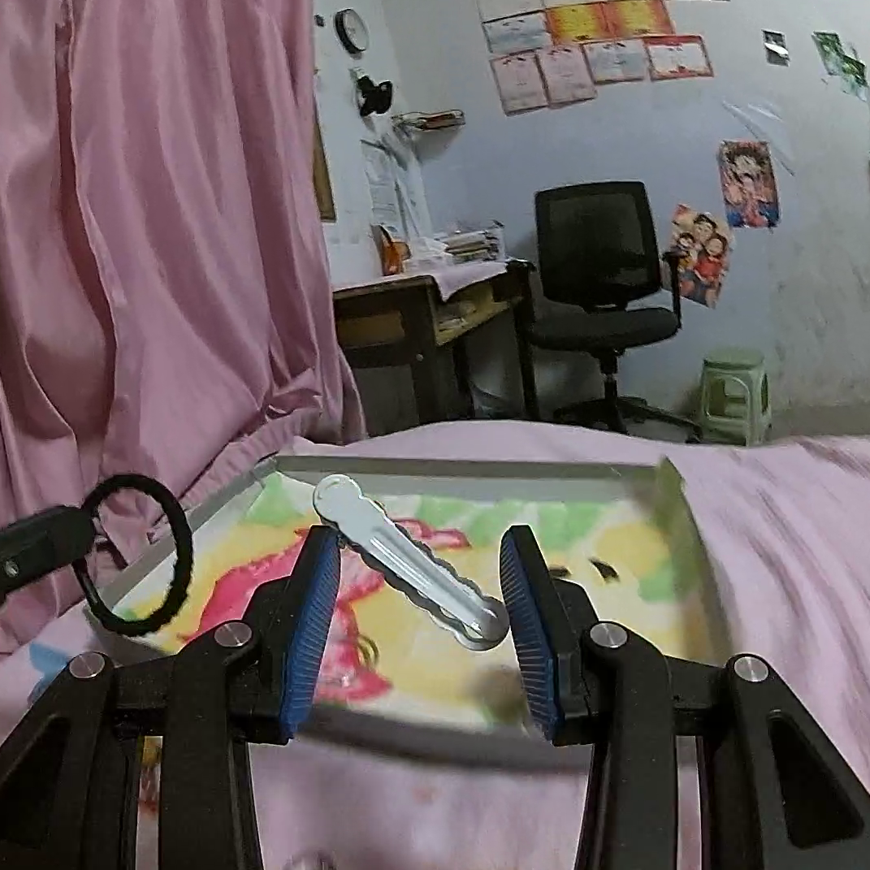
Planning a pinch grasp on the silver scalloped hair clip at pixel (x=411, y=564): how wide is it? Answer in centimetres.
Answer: Close to 1.2cm.
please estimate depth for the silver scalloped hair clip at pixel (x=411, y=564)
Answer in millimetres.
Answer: About 110mm from the camera.
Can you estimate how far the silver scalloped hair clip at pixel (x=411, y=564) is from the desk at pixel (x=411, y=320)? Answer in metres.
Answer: It comes to 0.948m.
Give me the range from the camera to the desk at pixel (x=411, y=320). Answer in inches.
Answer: Looks like 40.6in.
